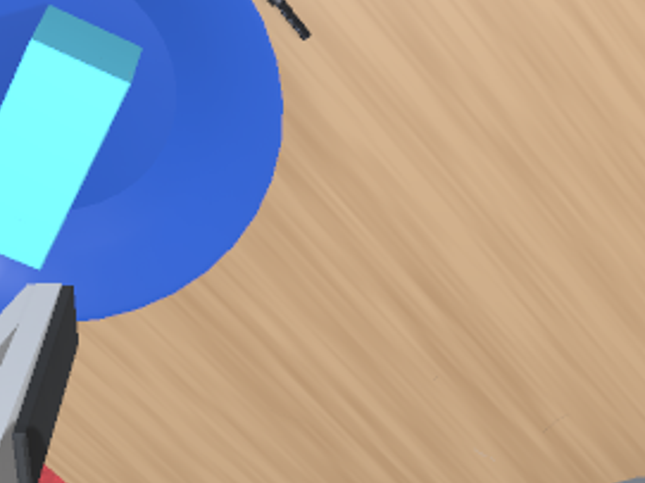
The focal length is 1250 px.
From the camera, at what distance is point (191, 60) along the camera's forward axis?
42.8 centimetres

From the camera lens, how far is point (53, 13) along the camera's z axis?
1.360 ft

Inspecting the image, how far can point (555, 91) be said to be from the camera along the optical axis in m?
0.444

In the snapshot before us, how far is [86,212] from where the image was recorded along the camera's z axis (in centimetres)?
46.2

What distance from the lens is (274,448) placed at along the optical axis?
1.728 feet

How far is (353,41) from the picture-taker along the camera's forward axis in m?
0.433

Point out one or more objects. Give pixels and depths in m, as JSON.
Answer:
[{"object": "block", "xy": [46, 136], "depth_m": 0.409}, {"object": "bolt", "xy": [289, 13], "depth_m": 0.423}]
